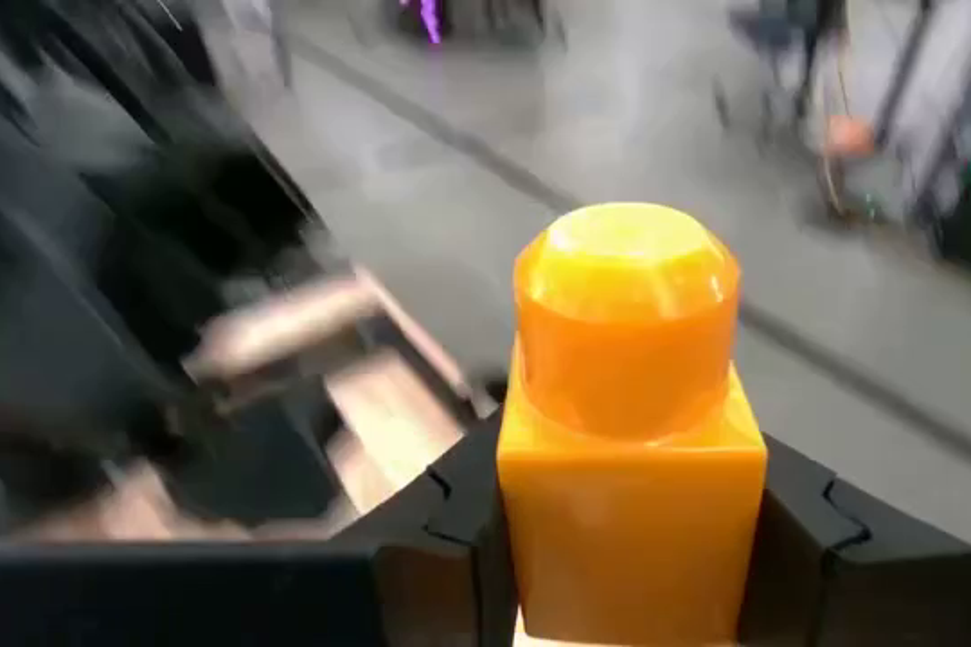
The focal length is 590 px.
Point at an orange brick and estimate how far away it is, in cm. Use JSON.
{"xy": [632, 432], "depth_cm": 7.0}
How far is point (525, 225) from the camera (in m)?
2.612
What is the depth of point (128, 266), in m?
0.176
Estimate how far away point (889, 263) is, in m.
2.431
